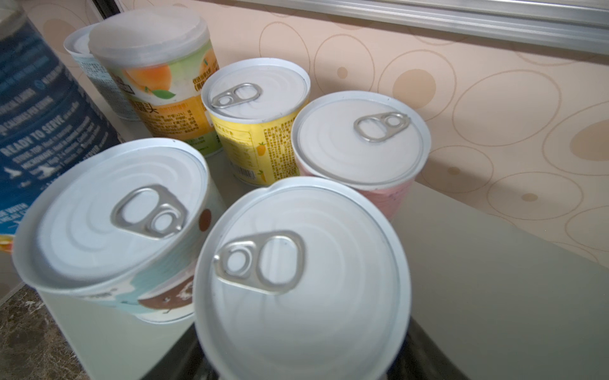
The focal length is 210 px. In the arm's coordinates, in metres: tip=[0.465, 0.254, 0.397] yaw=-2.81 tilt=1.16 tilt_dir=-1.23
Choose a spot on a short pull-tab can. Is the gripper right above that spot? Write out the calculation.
Short pull-tab can: at (229, 94)
Spot straight below the gripper: (302, 308)
Gap right in the picture ≈ -0.048 m
Gap up in the picture ≈ 0.117 m
Picture right, in the arm's axes = (cos(yaw), sin(yaw)) = (cos(-2.81), sin(-2.81)) = (-0.946, -0.326)
Picture up, in the arm's axes = (-sin(yaw), cos(yaw)) = (0.326, -0.946)
Move = gap right · picture right + gap up · picture up = -0.048 · (-0.946, -0.326) + 0.117 · (0.326, -0.946) = (0.084, -0.095) m
Goal = tip + move = (0.465, 0.254) + (0.084, -0.095) = (0.549, 0.159) m
Length of the move = √(0.084² + (-0.095)²) = 0.127 m
Lined up (within 0.02 m)? 0.127 ≥ 0.02, so no
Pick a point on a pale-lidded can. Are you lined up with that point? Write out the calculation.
Pale-lidded can: at (113, 231)
Spot straight below the gripper: (302, 308)
Gap right in the picture ≈ -0.074 m
Gap up in the picture ≈ 0.020 m
Picture right, in the arm's axes = (cos(yaw), sin(yaw)) = (cos(-2.81), sin(-2.81)) = (-0.946, -0.326)
Picture up, in the arm's axes = (-sin(yaw), cos(yaw)) = (0.326, -0.946)
Move = gap right · picture right + gap up · picture up = -0.074 · (-0.946, -0.326) + 0.020 · (0.326, -0.946) = (0.077, 0.005) m
Goal = tip + move = (0.465, 0.254) + (0.077, 0.005) = (0.542, 0.259) m
Length of the move = √(0.077² + 0.005²) = 0.077 m
Lined up (within 0.02 m)? 0.077 ≥ 0.02, so no
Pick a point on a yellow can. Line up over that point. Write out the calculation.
Yellow can: at (254, 95)
Spot straight below the gripper: (302, 308)
Gap right in the picture ≈ -0.031 m
Gap up in the picture ≈ 0.114 m
Picture right, in the arm's axes = (cos(yaw), sin(yaw)) = (cos(-2.81), sin(-2.81)) = (-0.946, -0.326)
Picture up, in the arm's axes = (-sin(yaw), cos(yaw)) = (0.326, -0.946)
Move = gap right · picture right + gap up · picture up = -0.031 · (-0.946, -0.326) + 0.114 · (0.326, -0.946) = (0.066, -0.098) m
Goal = tip + move = (0.465, 0.254) + (0.066, -0.098) = (0.531, 0.156) m
Length of the move = √(0.066² + (-0.098)²) = 0.118 m
Lined up already (within 0.02 m)? 0.118 ≥ 0.02, so no
